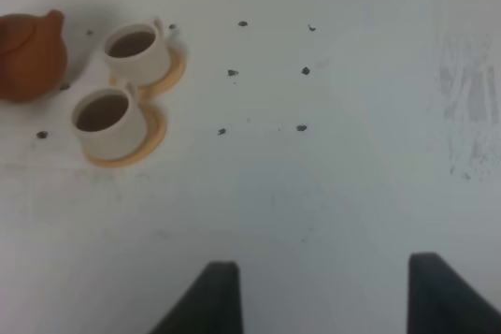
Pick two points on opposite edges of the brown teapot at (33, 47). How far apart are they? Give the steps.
Real size ≈ 7.3 cm
Edge pixels: (33, 16), (33, 98)
Size in the image = 98 - 16 = 82 px
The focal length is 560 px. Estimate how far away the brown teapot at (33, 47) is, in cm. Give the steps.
Depth = focal length × real size / size in the image = 560 × 7.3 / 82 = 49.9 cm
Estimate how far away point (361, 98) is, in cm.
49.2
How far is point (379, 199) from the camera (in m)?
0.42
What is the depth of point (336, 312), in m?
0.37
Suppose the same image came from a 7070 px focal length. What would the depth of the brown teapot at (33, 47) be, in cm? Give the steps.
Depth = focal length × real size / size in the image = 7070 × 7.3 / 82 = 629.4 cm
